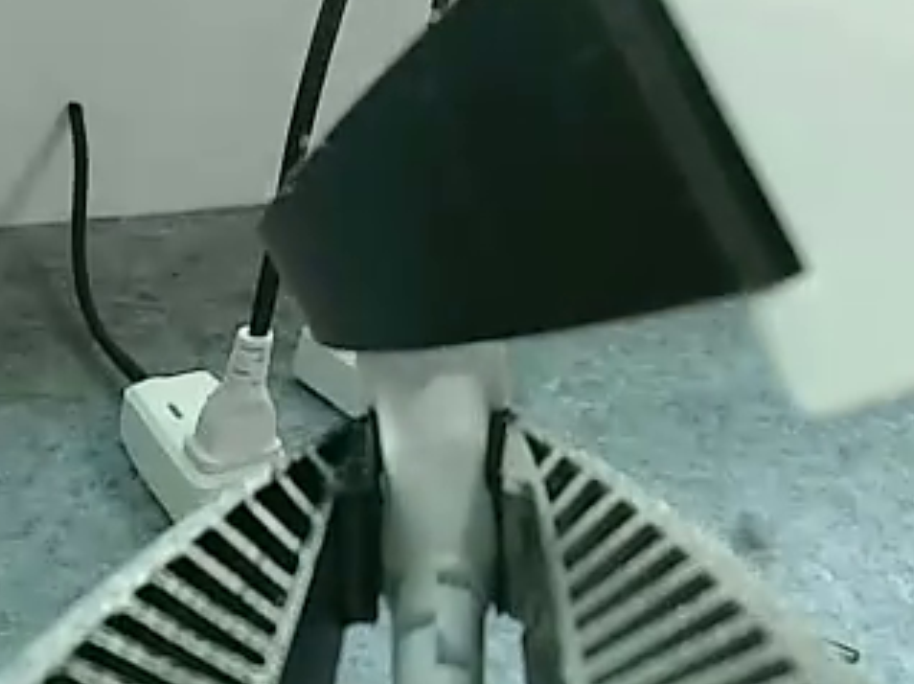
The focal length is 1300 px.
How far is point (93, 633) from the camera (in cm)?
9.3
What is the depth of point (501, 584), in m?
0.122
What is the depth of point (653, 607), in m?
0.097
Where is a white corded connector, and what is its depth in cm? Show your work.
Pixel: (199, 435)
Opposite edges: (133, 464), (269, 394)
Size in the image = sqrt((269 - 133)**2 + (464 - 394)**2) = 153 px
Physical size ~ 4.6 cm
Distance from the camera = focal length * physical size / size in the image = 1300 * 4.6 / 153 = 39.1 cm
